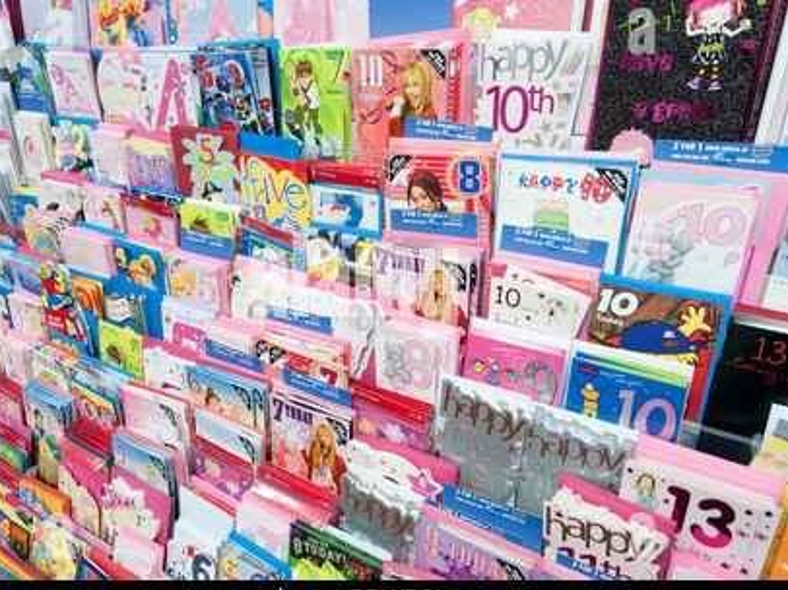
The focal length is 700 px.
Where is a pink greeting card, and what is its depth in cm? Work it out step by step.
Location: (691, 235)
Edges: (627, 239), (755, 229)
Size in the image = √((755 - 627)² + (239 - 229)²) = 128 px
Real size ≈ 13.9 cm
Depth = focal length · real size / size in the image = 700 · 13.9 / 128 = 76.0 cm
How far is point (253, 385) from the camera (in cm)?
105.1
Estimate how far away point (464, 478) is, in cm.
92.7
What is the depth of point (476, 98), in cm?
86.8
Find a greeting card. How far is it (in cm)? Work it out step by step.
Location: (664, 327)
Edges: (598, 292), (717, 356)
Size in the image = √((717 - 598)² + (356 - 292)²) = 135 px
Real size ≈ 15.1 cm
Depth = focal length · real size / size in the image = 700 · 15.1 / 135 = 78.3 cm
